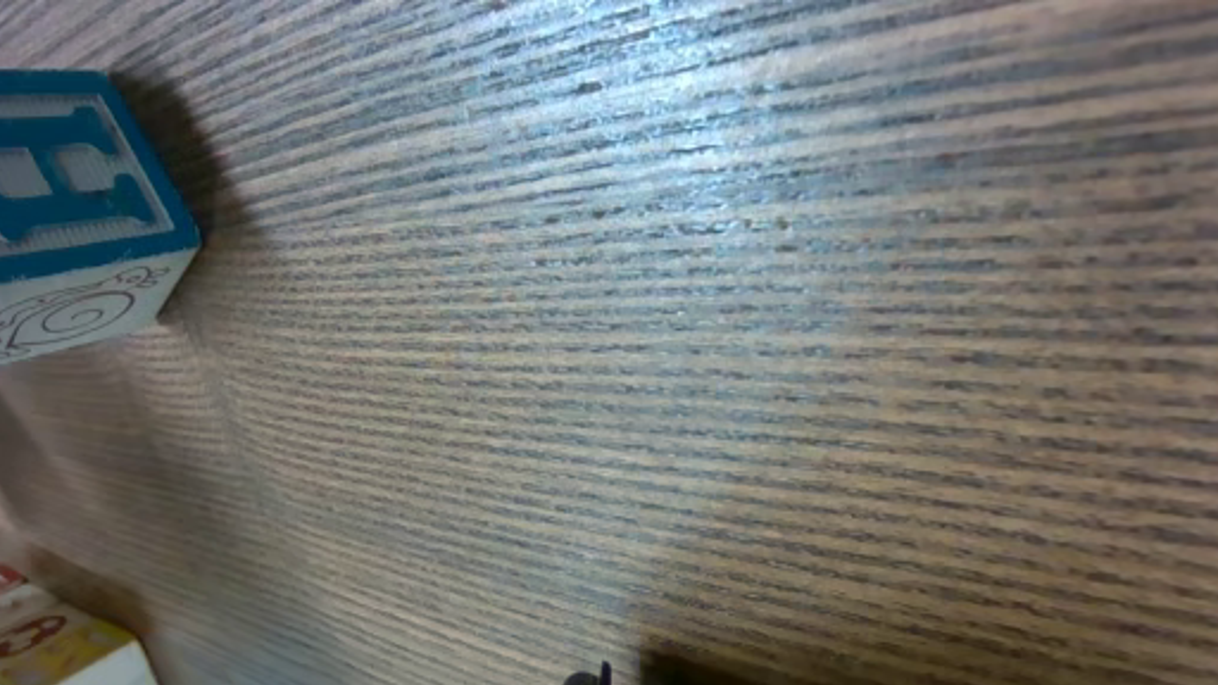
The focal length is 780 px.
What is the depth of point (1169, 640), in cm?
6.1
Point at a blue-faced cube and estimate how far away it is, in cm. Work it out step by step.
Location: (39, 239)
Opposite edges: (39, 72), (39, 353)
Span in the image = 353 - 72 = 281 px
Physical span ≈ 4.0 cm
Depth = focal length * physical span / span in the image = 780 * 4.0 / 281 = 11.1 cm
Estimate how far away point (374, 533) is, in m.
0.12
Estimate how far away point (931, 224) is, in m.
0.06
